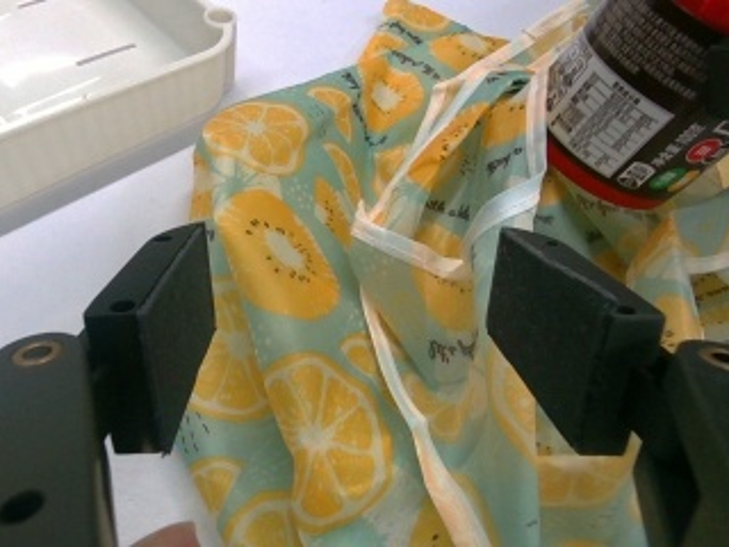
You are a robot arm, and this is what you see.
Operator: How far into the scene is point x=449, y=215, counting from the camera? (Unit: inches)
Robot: about 7.1 inches
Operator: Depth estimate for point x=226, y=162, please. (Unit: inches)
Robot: about 6.6 inches
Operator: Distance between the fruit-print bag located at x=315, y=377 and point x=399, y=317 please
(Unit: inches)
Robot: about 1.5 inches
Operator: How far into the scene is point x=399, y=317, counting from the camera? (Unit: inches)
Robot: about 6.6 inches
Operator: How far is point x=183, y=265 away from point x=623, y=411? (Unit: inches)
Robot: about 3.1 inches
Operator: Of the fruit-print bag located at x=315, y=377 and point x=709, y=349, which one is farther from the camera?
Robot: the fruit-print bag located at x=315, y=377
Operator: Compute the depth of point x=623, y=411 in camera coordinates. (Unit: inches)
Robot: about 3.2 inches
